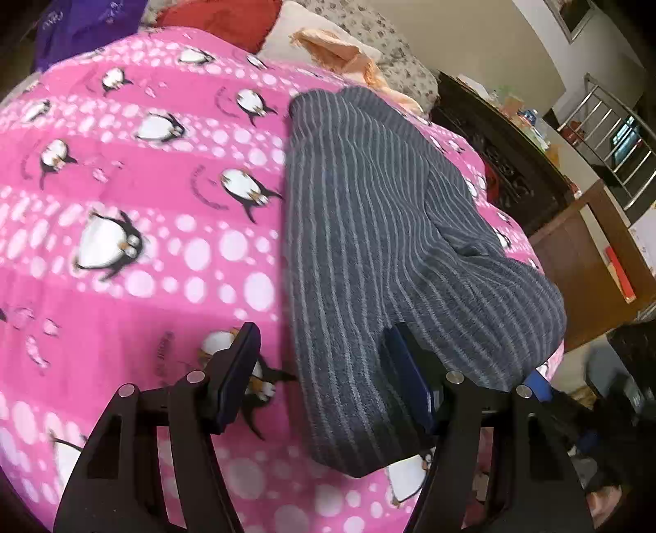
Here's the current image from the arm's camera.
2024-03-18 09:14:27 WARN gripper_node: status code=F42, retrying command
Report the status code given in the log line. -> The status code in the log line is F42.
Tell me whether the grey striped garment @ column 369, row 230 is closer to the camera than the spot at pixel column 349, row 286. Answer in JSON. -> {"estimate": false}
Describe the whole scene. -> A folded grey striped piece of fabric lies on a bed covered in pink bedding with penguins and white dots. Cushions and other fabrics are piled at the far end, with dark wooden furniture and a metal rack to the right. Black gripper fingers reach in from the bottom of the view.
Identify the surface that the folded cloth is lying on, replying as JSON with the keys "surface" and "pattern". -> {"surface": "bed", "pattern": "penguins and white dots on pink"}
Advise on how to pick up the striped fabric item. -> Pinch a folded edge of the soft fabric and lift slowly so that it doesn't unfold or drag the bedding along.
